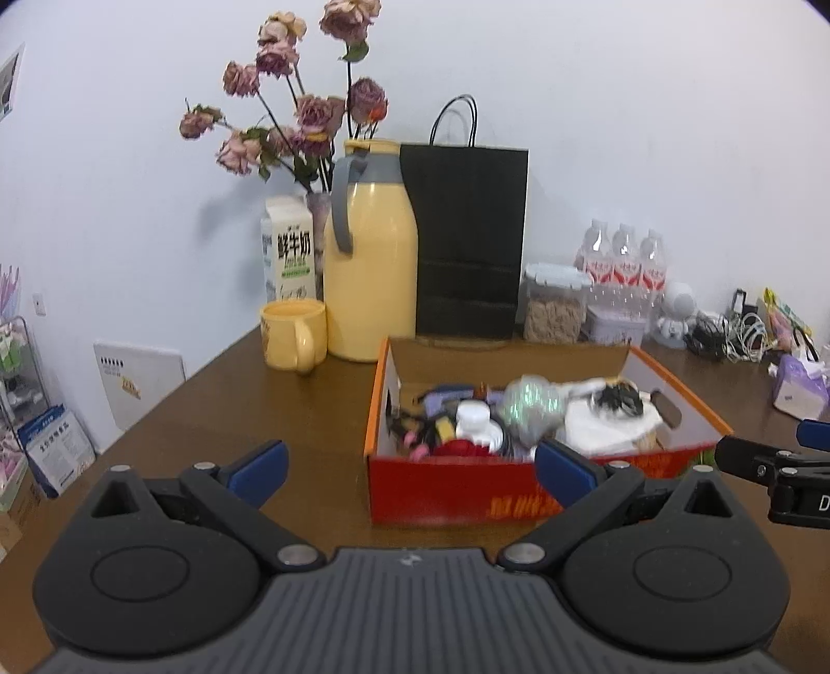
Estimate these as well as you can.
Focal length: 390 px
Give your best guess for how wide the yellow thermos jug at (370, 267) is. Use cm. Just the number.
13.1
distance camera the yellow thermos jug at (370, 267)
Use cm. Just the number.
50.8
If you measured from the camera, would the white lid at (545, 275) or the box at (430, 492) be closer?
box
Now find how far the box at (430, 492) is from the white lid at (545, 275). Use cm. Just the number.
45.4
